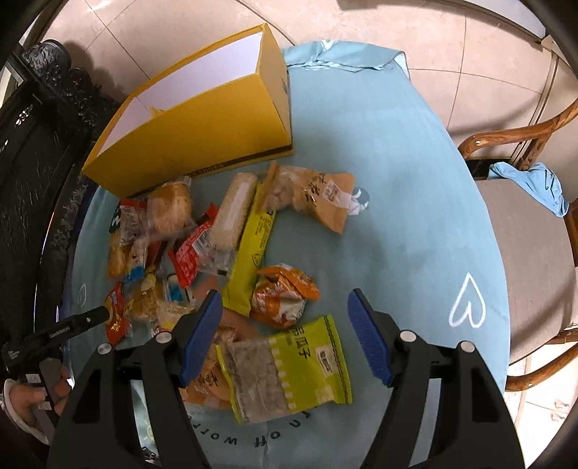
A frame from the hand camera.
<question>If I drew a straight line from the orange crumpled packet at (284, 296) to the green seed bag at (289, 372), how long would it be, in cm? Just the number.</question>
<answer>6.3</answer>
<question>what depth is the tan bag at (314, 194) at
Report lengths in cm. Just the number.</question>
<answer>19.0</answer>
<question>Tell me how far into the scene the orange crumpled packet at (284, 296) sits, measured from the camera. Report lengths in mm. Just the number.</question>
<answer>177</answer>
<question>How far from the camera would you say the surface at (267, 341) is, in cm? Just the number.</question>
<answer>16.2</answer>
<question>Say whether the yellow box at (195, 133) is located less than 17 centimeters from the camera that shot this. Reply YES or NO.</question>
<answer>NO</answer>
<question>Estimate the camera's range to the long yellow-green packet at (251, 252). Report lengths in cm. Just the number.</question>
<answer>20.6</answer>
